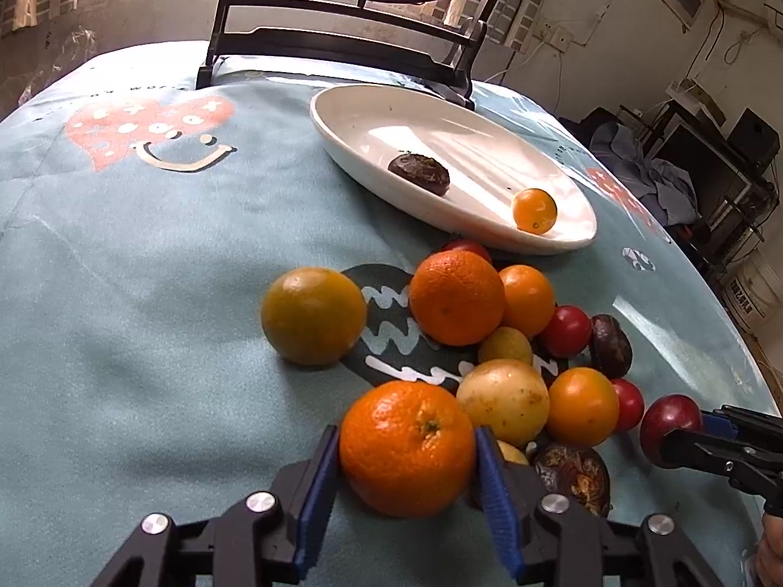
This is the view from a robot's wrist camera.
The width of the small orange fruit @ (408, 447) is 4 centimetres.
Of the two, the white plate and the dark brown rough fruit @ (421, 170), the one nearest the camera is the dark brown rough fruit.
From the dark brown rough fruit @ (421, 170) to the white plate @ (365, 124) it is 12 centimetres.
